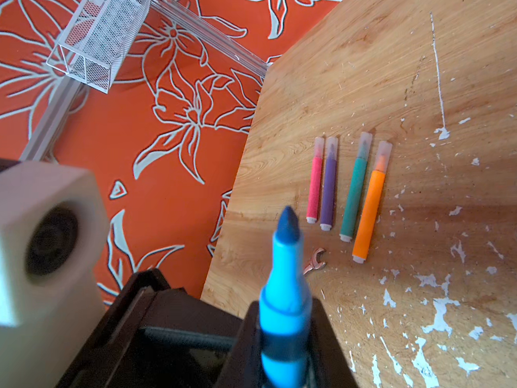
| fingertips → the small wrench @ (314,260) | 271 millimetres |
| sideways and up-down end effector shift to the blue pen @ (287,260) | right 1 millimetre, then up 38 millimetres |
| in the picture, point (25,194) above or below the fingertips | above |
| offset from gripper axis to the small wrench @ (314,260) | right 41 millimetres, then down 181 millimetres |
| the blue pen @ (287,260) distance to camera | 65 millimetres |
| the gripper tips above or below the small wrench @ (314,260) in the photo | below |
